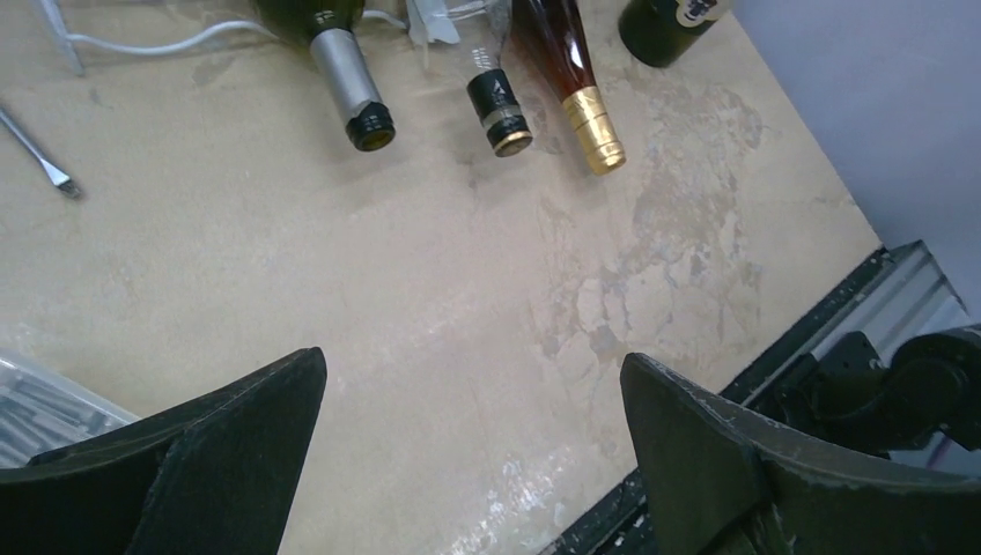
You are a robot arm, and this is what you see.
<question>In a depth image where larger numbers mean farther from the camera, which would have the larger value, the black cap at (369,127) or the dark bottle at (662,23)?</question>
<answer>the dark bottle</answer>
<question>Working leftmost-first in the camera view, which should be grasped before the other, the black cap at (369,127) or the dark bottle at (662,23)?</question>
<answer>the black cap</answer>
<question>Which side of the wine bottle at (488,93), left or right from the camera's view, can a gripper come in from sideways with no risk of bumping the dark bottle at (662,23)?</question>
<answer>left</answer>
